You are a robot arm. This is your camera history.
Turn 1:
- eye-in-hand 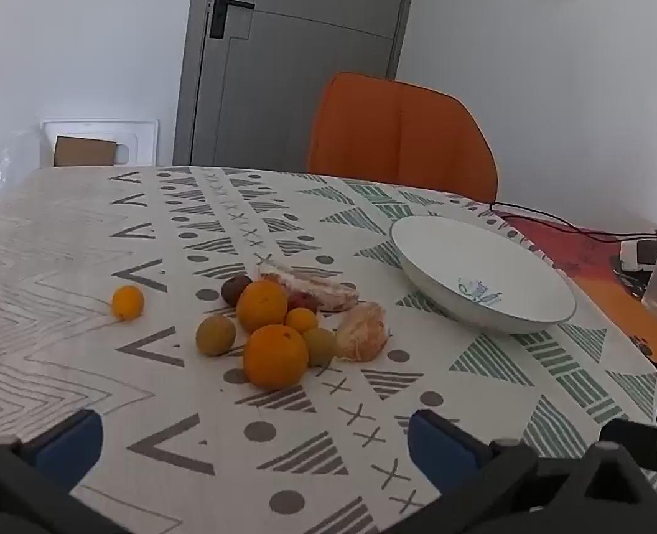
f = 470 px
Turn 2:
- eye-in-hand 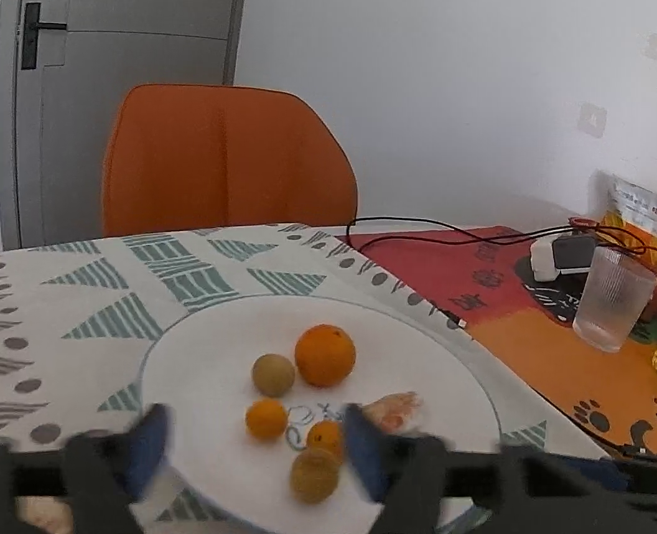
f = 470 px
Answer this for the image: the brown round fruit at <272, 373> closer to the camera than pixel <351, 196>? Yep
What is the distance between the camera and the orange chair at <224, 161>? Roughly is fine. About 80 centimeters
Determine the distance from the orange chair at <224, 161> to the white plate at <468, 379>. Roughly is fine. About 63 centimeters
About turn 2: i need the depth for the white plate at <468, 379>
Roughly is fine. About 29 centimeters
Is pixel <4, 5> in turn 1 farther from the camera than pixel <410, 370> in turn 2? Yep
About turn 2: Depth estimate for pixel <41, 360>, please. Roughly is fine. About 26 centimeters
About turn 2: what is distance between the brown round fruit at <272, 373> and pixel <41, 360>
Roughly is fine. About 16 centimeters
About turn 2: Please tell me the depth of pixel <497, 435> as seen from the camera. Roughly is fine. About 24 centimeters
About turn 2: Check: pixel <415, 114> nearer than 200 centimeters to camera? Yep
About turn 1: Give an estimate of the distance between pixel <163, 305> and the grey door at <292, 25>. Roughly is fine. About 166 centimeters
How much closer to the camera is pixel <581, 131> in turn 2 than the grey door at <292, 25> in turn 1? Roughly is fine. 91 centimeters
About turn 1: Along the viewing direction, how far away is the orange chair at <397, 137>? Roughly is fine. About 101 centimeters
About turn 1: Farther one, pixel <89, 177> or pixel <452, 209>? Pixel <452, 209>
